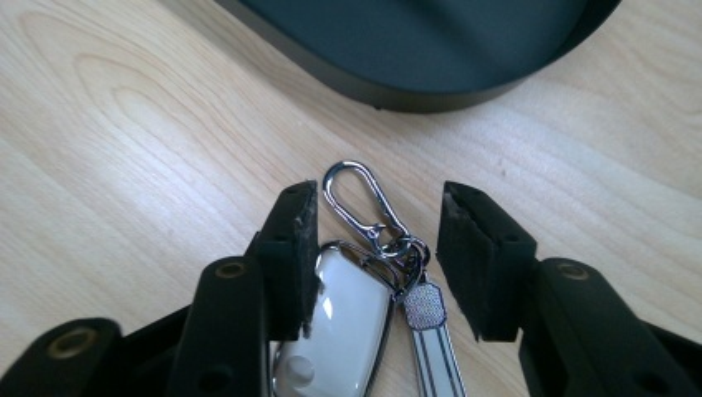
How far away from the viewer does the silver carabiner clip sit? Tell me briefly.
Roughly 0.147 metres.
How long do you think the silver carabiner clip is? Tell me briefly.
Approximately 0.046 metres.
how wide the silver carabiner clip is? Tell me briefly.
0.019 metres or so.
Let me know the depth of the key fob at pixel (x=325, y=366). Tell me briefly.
0.137 metres, roughly.
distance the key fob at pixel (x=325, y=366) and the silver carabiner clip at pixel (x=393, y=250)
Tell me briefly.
0.052 metres
